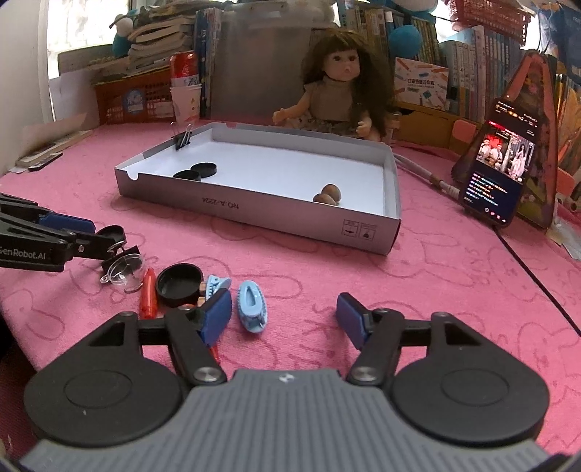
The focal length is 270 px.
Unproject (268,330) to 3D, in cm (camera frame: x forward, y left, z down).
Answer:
(15.6, 1.1, 6.0)

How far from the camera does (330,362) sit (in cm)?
13.9

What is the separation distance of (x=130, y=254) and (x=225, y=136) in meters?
0.321

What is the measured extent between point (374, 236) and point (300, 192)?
116 millimetres

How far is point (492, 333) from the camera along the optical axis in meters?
0.147

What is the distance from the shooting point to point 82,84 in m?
0.581

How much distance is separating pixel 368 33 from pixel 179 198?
556 mm

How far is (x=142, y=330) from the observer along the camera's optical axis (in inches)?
3.27

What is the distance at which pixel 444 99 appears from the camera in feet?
1.478

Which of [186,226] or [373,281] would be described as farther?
[186,226]

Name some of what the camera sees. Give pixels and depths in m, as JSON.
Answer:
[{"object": "blue hair clip", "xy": [252, 306], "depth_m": 0.154}, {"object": "grey tray", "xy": [254, 212], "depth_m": 0.232}]

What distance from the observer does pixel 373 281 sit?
19.3cm

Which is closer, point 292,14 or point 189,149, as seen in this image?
point 189,149

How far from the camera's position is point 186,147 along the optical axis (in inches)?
15.34

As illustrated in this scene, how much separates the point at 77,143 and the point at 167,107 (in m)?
0.266

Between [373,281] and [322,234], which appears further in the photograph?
[322,234]

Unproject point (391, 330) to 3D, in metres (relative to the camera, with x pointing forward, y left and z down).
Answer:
(0.080, -0.034, 0.032)

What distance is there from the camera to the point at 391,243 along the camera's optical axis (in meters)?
0.209
